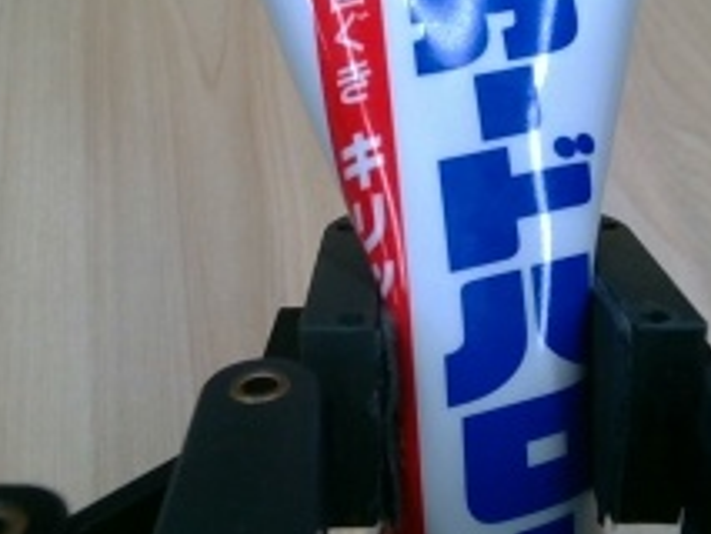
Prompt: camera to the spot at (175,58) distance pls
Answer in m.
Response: 0.252 metres

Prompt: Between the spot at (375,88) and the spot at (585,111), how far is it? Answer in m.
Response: 0.023 metres

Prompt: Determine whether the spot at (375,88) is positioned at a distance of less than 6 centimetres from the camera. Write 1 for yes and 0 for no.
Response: 0

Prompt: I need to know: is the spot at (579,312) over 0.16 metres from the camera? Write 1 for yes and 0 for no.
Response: 0

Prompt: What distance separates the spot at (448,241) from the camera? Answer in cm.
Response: 7.8 centimetres

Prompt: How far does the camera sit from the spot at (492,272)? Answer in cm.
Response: 7.9 centimetres

